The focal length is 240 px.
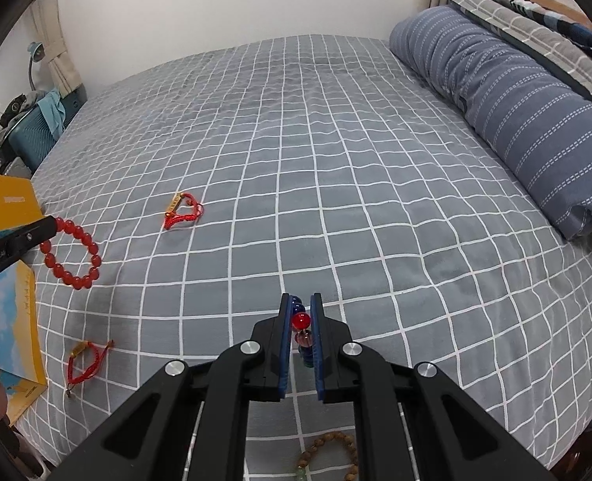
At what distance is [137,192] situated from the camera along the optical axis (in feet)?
1.081

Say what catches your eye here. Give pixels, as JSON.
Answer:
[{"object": "multicolour bead bracelet", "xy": [302, 332]}, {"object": "brown wooden bead bracelet", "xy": [329, 469]}]

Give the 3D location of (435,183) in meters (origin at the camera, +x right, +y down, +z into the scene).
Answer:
(0.192, -0.079, 0.288)

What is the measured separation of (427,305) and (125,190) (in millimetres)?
466

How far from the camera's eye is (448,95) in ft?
1.516

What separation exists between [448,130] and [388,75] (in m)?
0.340

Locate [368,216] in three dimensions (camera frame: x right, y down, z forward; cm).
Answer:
(8.1, -2.7, 26.1)

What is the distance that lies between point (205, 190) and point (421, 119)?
0.442 m

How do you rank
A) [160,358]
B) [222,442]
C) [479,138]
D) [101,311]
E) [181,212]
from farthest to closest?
1. [479,138]
2. [181,212]
3. [101,311]
4. [160,358]
5. [222,442]

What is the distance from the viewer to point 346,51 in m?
0.648

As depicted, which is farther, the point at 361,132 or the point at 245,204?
the point at 361,132

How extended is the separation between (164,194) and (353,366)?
346mm

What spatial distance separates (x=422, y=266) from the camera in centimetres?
22.3

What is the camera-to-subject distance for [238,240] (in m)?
0.255

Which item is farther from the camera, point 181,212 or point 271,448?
point 181,212

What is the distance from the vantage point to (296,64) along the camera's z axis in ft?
2.043

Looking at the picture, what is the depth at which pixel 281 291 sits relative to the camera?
21.8 centimetres

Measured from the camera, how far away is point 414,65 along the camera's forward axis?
0.560 m
